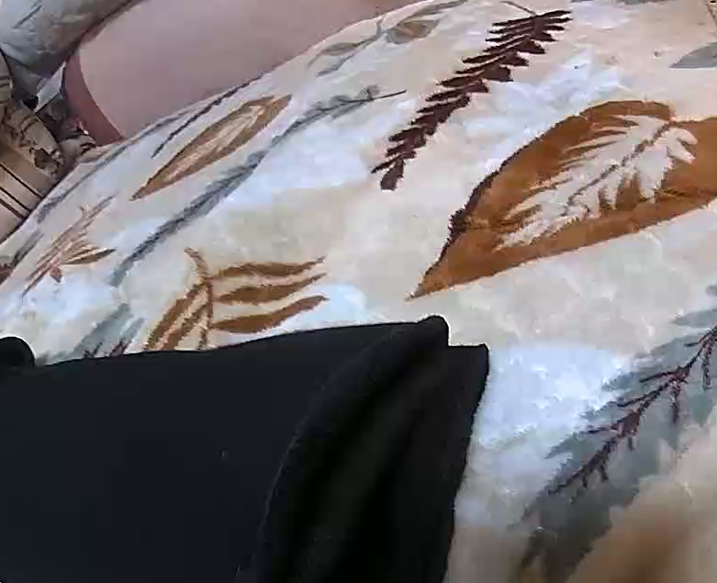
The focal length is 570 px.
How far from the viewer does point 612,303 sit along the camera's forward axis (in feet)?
0.581

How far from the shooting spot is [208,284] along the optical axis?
26.4 centimetres

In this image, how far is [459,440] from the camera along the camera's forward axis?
0.516ft

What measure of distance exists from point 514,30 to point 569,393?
0.316 meters

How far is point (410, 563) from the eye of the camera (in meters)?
0.128

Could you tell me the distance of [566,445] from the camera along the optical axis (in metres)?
0.146

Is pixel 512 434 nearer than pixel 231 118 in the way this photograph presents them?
Yes

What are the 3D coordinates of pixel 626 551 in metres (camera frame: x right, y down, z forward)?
(0.067, 0.057, 0.115)

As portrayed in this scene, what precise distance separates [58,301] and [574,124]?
0.389 metres

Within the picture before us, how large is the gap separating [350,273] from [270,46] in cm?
50.4

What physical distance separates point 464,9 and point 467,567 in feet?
1.522

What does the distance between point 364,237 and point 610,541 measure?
0.178 m

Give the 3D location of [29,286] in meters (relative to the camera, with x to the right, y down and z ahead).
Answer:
(-0.318, -0.019, 0.491)

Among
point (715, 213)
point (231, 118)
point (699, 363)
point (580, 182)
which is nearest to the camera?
point (699, 363)

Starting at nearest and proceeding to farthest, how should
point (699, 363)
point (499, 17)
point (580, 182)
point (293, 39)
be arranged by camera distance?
point (699, 363) < point (580, 182) < point (499, 17) < point (293, 39)

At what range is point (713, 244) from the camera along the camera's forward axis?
172 mm

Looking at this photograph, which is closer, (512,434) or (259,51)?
(512,434)

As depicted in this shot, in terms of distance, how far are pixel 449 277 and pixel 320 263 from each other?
6.9 centimetres

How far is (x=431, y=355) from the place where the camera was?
0.567 feet

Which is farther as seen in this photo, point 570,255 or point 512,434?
point 570,255

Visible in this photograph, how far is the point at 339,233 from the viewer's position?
27.6 cm

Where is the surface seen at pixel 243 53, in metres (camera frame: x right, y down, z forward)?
(-0.130, -0.308, 0.664)

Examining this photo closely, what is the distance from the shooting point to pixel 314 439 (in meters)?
0.131
